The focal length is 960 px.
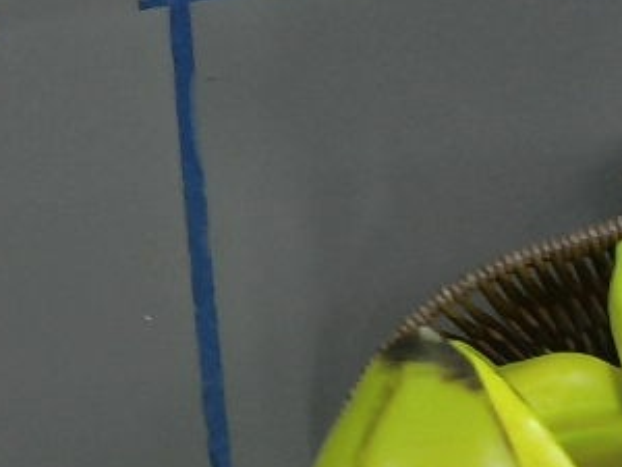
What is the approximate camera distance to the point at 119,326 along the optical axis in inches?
16.02

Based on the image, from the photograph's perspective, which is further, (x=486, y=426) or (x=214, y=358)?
(x=214, y=358)

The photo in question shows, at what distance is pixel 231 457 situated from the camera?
15.58 inches

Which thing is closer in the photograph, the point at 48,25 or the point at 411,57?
the point at 411,57

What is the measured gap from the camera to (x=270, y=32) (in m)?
0.39

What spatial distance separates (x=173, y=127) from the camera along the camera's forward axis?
0.40 metres

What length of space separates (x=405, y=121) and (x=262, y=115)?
59mm

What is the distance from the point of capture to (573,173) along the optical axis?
359 mm

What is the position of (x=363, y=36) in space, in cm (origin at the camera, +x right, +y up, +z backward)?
(2.1, 7.8, -37.7)

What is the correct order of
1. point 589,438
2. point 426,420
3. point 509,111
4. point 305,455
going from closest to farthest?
point 426,420
point 589,438
point 509,111
point 305,455

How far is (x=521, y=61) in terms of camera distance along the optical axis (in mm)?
363

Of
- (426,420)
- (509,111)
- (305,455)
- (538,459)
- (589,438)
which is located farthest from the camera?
(305,455)

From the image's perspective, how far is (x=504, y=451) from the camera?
0.13m

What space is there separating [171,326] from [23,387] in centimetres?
7.4

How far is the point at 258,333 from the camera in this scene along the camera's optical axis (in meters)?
0.39

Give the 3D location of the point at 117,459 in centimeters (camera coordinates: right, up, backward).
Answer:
(-8.2, -9.6, -40.9)

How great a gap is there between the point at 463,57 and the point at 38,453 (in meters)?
0.25

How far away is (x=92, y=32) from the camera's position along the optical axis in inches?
15.98

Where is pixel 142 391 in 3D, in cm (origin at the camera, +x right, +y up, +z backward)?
(-7.1, -6.6, -40.5)

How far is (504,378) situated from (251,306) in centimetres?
12.1

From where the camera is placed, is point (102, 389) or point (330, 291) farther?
point (102, 389)

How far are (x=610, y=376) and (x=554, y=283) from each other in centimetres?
3.9

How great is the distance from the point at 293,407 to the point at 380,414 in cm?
25.9
